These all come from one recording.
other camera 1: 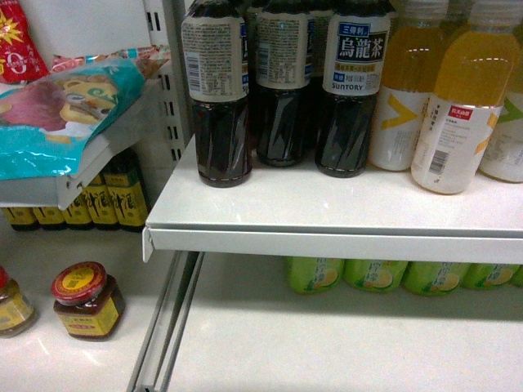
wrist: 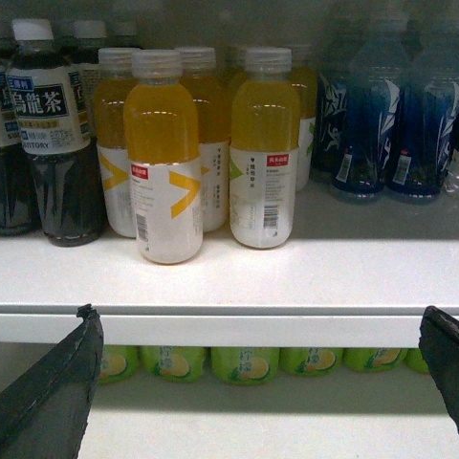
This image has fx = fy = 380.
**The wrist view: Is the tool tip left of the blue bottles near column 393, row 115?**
Yes.

